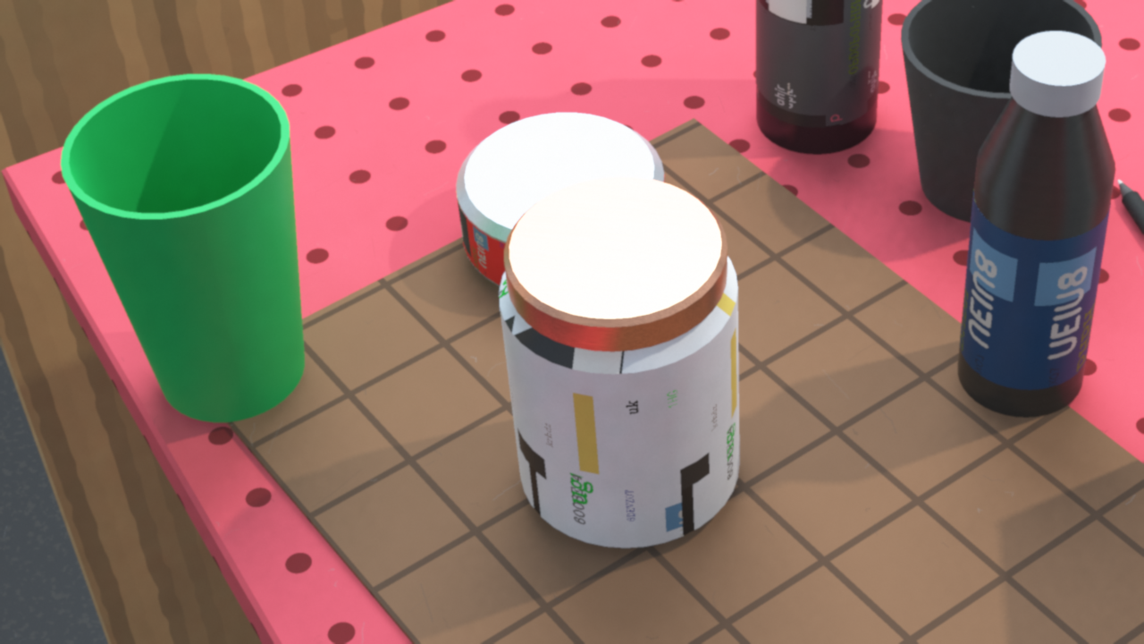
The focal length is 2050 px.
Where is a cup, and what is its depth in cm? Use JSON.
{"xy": [206, 259], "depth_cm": 72.1}
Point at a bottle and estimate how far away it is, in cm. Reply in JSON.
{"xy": [1038, 232], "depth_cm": 70.2}
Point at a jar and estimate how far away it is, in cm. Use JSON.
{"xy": [622, 360], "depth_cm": 66.4}
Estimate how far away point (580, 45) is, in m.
0.955
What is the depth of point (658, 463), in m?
0.696
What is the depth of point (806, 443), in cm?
76.3
